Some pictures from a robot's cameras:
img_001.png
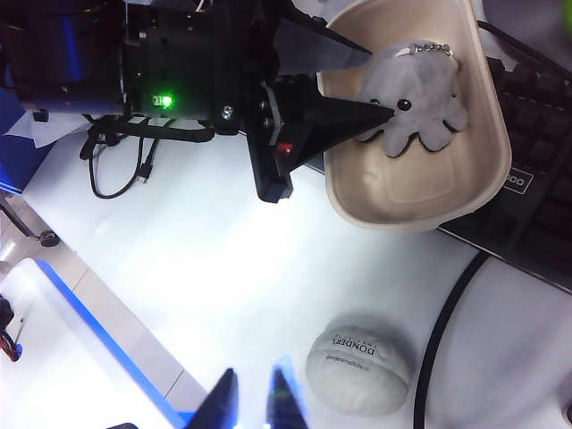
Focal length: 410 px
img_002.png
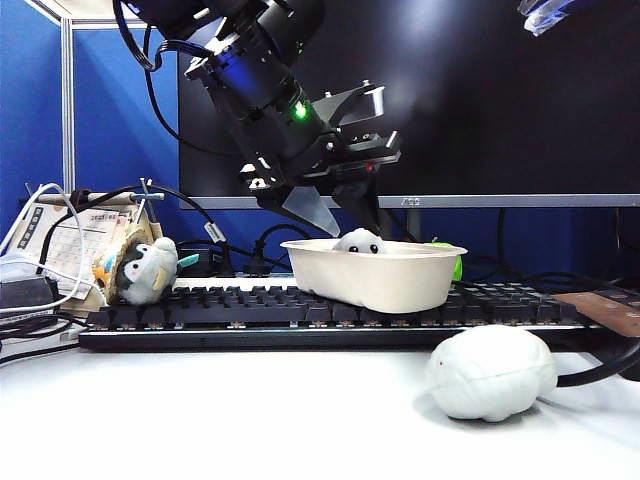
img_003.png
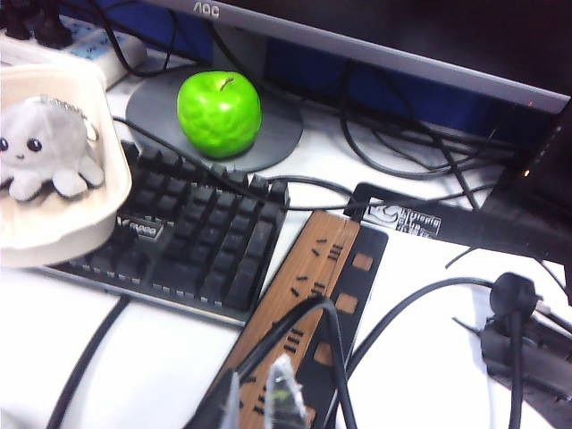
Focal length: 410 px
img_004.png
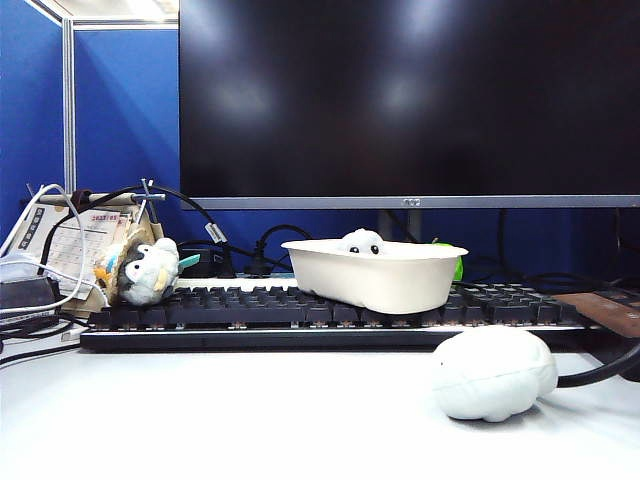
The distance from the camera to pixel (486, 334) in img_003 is 0.311 m.
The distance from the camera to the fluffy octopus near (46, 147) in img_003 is 0.287 m.
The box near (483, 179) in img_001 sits 0.263 m from the camera.
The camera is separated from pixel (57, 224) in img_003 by 0.296 m.
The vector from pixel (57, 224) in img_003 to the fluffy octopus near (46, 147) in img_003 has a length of 0.056 m.
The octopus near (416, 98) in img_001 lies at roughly 0.272 m from the camera.
